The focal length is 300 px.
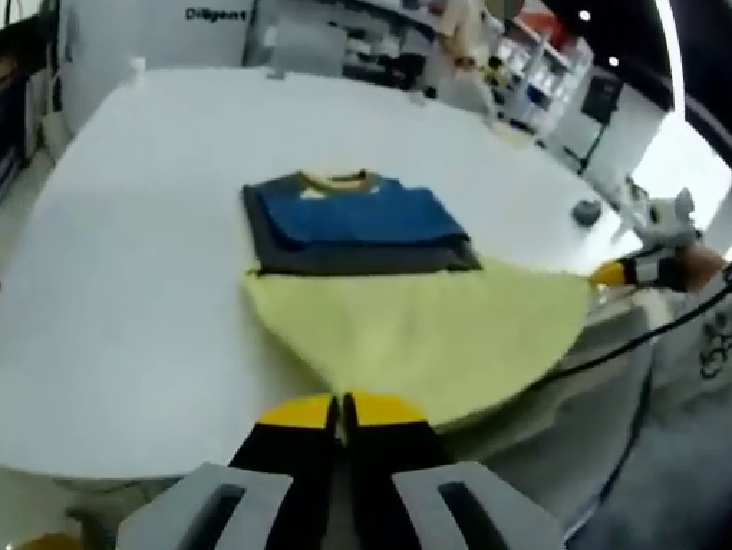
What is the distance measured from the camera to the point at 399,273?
0.19 metres

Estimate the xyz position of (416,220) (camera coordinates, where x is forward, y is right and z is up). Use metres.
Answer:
(0.221, 0.038, 0.040)

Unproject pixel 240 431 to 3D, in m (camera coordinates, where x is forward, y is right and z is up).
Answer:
(0.129, -0.060, -0.079)

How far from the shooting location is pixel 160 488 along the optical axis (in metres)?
0.10

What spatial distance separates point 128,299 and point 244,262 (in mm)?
79

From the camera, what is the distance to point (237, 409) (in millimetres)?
134

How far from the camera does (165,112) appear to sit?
0.762ft

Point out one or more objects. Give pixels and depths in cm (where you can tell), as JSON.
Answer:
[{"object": "yellow cloth", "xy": [438, 329]}, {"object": "white table", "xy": [144, 272], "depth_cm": 15.3}]

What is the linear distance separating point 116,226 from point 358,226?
17.5 centimetres

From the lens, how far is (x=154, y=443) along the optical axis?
110 mm

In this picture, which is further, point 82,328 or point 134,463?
point 82,328

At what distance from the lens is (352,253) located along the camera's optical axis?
0.624ft

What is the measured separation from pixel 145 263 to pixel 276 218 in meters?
0.09

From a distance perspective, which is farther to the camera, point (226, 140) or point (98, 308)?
point (226, 140)

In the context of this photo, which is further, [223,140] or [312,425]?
[223,140]

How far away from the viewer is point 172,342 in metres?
0.14

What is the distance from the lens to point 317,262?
182 millimetres

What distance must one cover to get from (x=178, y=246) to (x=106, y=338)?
76 millimetres
